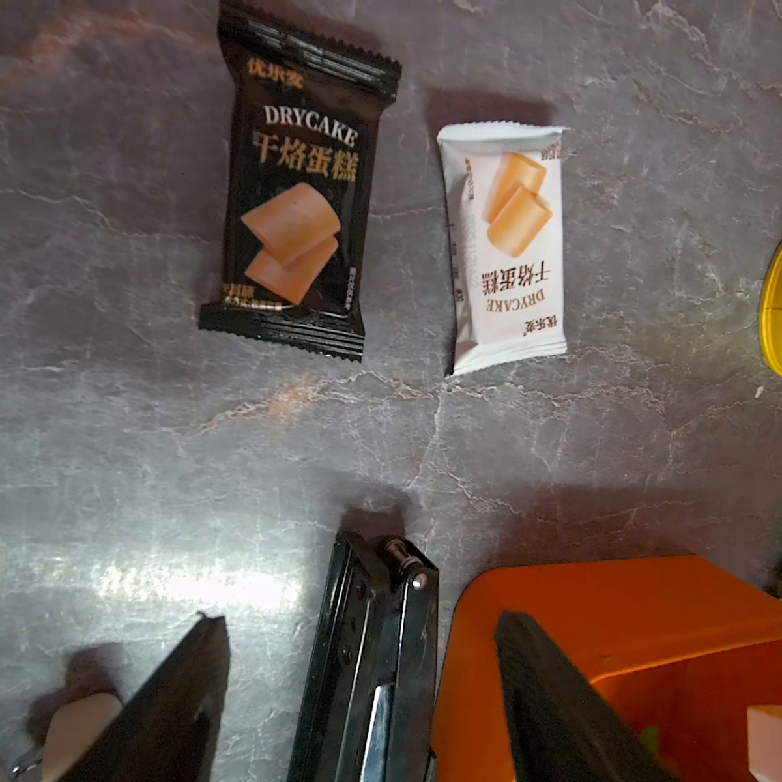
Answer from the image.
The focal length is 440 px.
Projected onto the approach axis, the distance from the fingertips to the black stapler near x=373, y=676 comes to 3.7 centimeters.
